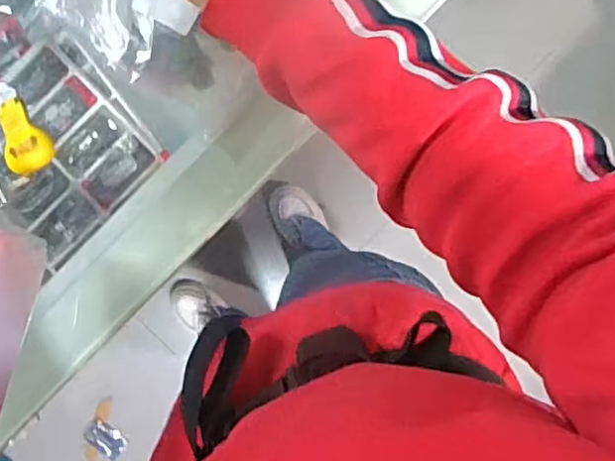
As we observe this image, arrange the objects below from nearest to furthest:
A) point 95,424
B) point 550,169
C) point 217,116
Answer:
point 550,169 < point 217,116 < point 95,424

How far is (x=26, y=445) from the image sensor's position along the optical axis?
49.00 inches

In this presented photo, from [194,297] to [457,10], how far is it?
809mm

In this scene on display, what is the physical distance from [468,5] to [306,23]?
46.40 inches

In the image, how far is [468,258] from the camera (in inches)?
13.59

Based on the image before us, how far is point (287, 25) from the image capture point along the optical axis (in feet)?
1.066

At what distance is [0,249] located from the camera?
332 mm

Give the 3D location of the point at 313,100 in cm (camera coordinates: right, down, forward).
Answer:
(0.1, -7.3, 34.1)

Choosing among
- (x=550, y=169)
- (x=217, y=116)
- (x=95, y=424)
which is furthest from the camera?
(x=95, y=424)

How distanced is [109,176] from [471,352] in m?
0.375

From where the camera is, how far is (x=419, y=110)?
327mm

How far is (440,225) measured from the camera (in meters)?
0.346

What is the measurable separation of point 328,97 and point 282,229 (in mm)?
925

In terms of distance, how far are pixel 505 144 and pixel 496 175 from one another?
0.63 inches

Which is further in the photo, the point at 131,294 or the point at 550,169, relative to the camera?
the point at 131,294

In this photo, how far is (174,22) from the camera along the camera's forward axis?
1.327 ft

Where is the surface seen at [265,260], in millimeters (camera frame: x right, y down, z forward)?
(-101, 58, 1311)

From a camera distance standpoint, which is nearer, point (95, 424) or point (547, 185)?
point (547, 185)

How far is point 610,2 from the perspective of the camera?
1357 mm

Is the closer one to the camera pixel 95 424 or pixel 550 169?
pixel 550 169

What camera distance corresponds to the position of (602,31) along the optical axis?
4.488ft

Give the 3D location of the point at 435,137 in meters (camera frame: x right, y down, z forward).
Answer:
(0.061, -0.049, 0.329)

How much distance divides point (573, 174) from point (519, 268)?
0.051 metres
